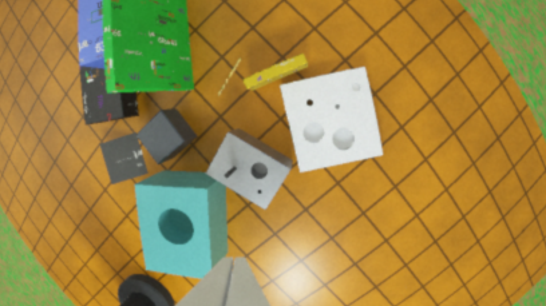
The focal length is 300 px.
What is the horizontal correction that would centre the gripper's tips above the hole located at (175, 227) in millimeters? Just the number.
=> 109
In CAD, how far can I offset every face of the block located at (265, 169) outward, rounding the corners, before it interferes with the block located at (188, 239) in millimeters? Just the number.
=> 5
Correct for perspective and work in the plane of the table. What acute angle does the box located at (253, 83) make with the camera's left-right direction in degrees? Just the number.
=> 23
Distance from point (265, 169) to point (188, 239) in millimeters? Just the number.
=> 110
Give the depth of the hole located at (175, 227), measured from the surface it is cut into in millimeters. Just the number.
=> 31
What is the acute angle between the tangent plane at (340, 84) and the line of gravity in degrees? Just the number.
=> 90
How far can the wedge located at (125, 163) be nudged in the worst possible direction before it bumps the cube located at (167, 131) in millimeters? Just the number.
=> 24
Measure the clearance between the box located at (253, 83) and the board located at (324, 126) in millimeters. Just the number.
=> 8
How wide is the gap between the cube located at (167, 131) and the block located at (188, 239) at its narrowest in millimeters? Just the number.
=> 15
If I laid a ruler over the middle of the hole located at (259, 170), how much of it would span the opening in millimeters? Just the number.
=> 16
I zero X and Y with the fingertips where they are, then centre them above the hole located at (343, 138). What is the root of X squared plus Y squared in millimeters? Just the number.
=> 76
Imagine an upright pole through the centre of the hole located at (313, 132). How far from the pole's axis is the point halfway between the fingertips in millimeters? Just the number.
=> 54
